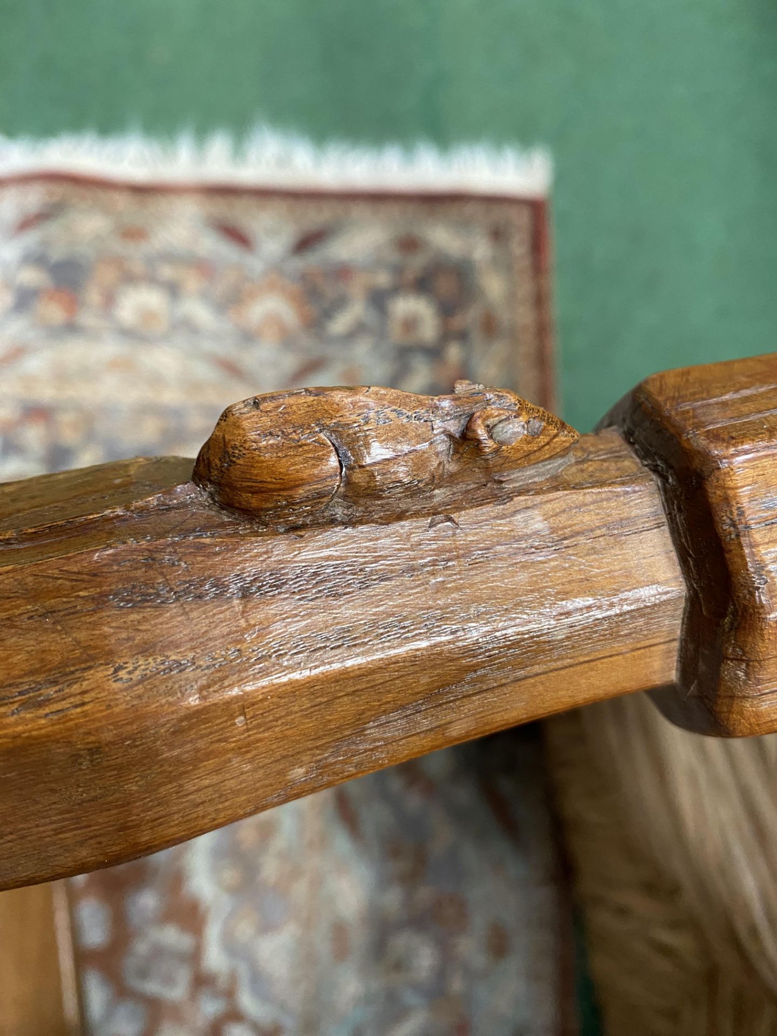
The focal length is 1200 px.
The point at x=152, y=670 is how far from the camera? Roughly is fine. The camera is 14 centimeters from the point at x=152, y=670.
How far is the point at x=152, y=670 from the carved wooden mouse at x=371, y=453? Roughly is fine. ~4 centimeters
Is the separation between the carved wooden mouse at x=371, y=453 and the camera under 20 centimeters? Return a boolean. true
